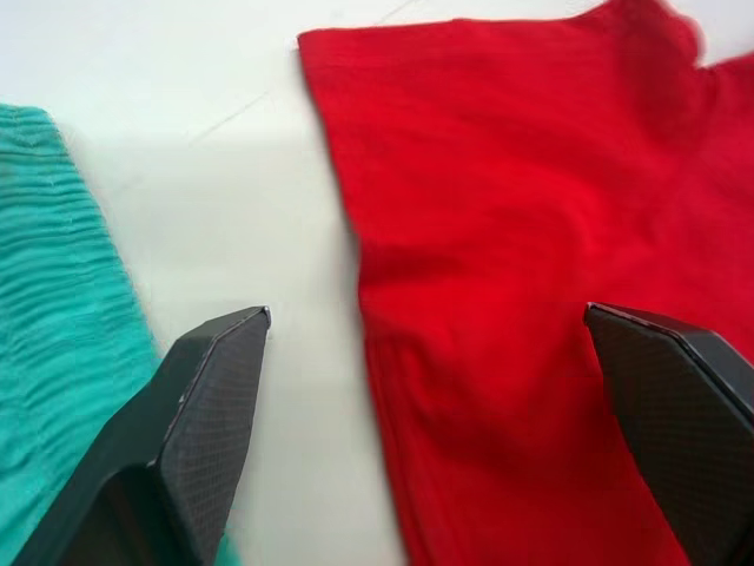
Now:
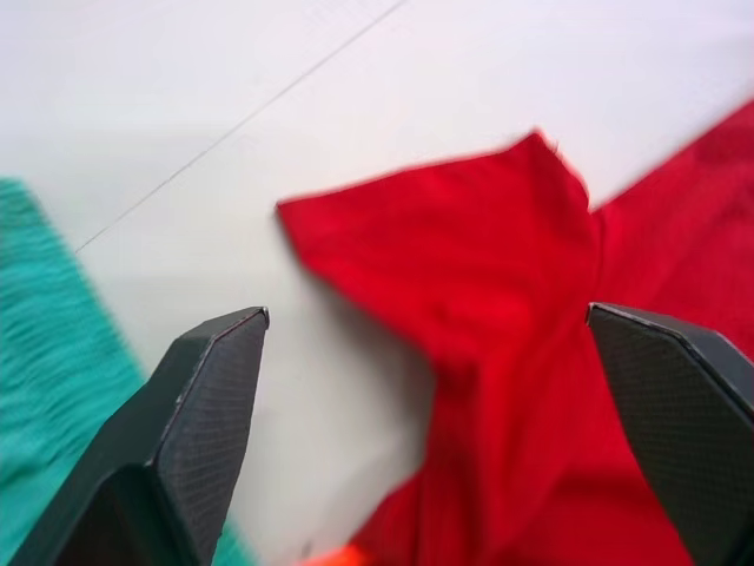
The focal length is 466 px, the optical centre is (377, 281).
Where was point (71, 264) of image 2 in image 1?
[87, 213]
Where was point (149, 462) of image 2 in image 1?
on the gripper
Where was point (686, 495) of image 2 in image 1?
on the gripper
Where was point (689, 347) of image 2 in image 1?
on the gripper
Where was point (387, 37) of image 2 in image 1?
out of view
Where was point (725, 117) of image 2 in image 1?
out of view
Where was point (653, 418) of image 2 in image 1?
on the gripper
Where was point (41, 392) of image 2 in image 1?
[17, 370]
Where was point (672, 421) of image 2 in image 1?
on the gripper
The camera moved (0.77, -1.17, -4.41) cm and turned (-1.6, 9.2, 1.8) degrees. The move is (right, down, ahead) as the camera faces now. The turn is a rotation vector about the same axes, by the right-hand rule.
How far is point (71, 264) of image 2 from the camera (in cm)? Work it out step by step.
In image 1: (87, 213)
Lens distortion: small
Without the rotation = (87, 213) rotated by (1.6, -9.2, -1.8) degrees = (-34, 202)
Shift in x = -34 - 71 = -105 px
Pixels from centre = -34 - 377 = -411 px
Depth = (focal length × move right - pixels from centre × move ahead) / shift = (466 × 0.77 - (-411) × (-4.41)) / (-105) = (358.82 - 1812.51) / (-105) = -1453.69 / (-105) = 13.8 cm
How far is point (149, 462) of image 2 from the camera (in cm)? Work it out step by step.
In image 1: it moves with the camera, so can't triangulate
Estimated depth ≈ 5.4 cm
